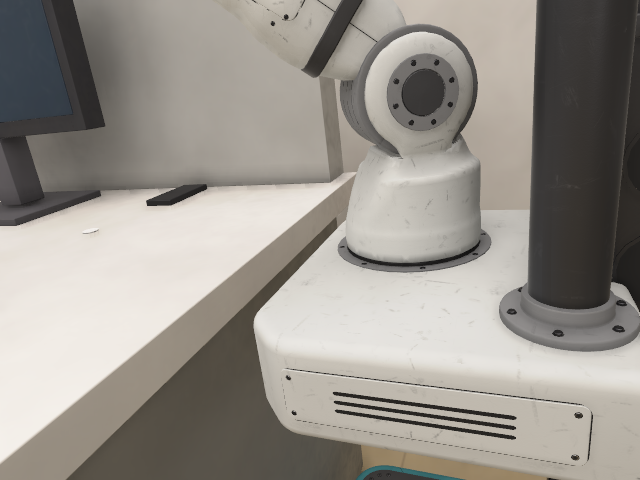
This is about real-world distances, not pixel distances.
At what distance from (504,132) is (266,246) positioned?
1.700 metres

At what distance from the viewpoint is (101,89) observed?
1059mm

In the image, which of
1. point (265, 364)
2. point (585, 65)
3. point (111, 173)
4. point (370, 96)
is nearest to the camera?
point (585, 65)

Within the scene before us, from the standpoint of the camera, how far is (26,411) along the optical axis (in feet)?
1.118

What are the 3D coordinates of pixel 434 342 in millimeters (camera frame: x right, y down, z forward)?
(80, 72, 329)

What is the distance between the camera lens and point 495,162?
2068 mm

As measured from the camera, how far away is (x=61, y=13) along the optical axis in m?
0.820

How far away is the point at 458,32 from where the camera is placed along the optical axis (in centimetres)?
194.1

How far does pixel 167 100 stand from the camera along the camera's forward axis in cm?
101.0

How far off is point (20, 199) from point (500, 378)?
3.405 ft

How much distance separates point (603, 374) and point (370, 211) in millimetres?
238

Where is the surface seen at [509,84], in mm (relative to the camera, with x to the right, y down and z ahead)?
(785, -644, 1943)

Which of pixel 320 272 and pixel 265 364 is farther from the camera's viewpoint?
pixel 320 272

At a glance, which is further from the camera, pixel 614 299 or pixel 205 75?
pixel 205 75

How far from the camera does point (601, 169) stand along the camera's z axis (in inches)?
10.98

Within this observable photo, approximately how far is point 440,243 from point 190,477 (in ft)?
1.282

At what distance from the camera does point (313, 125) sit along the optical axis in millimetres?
917

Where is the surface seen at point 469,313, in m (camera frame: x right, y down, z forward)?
(0.115, 0.057, 0.361)

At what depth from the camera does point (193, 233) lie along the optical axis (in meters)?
0.720

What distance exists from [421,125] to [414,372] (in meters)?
0.220

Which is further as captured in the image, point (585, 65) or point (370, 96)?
point (370, 96)

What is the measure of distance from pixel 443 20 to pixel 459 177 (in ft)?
5.824

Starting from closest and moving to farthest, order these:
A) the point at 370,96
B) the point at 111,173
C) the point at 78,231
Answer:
the point at 370,96 → the point at 78,231 → the point at 111,173
